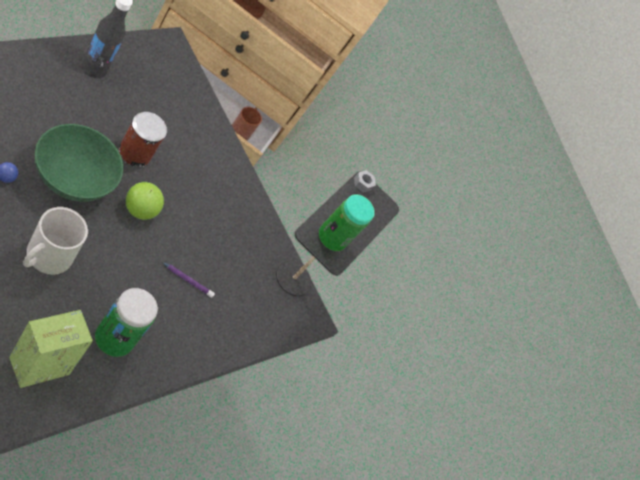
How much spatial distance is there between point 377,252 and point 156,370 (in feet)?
4.55

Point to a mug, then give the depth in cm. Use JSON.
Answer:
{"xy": [59, 233], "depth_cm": 187.6}

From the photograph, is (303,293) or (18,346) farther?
(303,293)

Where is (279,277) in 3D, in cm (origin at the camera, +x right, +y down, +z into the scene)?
(-9.0, 8.3, 208.9)

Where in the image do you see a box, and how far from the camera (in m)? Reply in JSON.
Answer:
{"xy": [50, 348], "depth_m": 1.598}

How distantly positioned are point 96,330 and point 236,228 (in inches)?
17.07

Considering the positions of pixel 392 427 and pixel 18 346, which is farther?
pixel 392 427

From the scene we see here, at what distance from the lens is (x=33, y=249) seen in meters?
1.75

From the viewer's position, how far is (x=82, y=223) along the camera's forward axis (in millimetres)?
1816

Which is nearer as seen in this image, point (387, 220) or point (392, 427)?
point (387, 220)

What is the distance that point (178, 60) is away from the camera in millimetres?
2282

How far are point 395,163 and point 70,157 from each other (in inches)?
62.90

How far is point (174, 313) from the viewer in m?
1.93

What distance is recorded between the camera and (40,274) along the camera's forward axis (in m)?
1.83

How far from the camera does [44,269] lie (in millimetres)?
1826

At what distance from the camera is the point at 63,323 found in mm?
1632

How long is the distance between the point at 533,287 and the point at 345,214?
1.78 metres

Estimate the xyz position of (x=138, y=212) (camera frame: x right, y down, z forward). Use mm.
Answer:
(-377, -57, 1958)

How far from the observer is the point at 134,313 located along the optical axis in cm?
171.3
